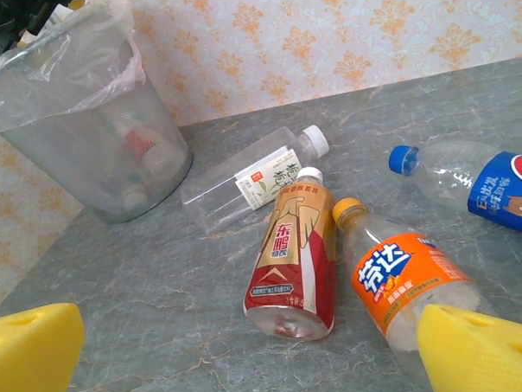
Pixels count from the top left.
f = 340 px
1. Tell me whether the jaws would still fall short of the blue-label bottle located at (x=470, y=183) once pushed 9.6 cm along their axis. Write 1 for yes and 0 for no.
1
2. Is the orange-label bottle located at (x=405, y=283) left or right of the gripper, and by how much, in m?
Approximately 0.102 m right.
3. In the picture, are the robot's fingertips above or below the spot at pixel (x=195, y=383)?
In the picture, the robot's fingertips are above the spot at pixel (x=195, y=383).
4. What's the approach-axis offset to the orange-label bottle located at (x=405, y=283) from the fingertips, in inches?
I'd say 4.0 in.
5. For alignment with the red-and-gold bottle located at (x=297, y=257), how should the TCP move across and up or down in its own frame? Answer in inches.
The alignment correction needed for the red-and-gold bottle located at (x=297, y=257) in the tool frame is 1.6 in right and 3.8 in down.
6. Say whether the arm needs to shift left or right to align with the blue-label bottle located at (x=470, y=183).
Pretty sure it's right.
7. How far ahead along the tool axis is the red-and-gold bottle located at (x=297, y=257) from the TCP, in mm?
159 mm.
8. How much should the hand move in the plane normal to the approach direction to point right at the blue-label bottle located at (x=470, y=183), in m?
The sideways and vertical offset from the gripper's axis to the blue-label bottle located at (x=470, y=183) is 0.183 m right and 0.042 m down.
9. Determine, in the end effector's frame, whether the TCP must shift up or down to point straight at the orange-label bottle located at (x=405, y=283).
In gripper coordinates, pointing straight at the orange-label bottle located at (x=405, y=283) requires the gripper to move down.
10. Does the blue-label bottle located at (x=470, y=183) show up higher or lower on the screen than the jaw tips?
In the image, the blue-label bottle located at (x=470, y=183) appears higher than the jaw tips.
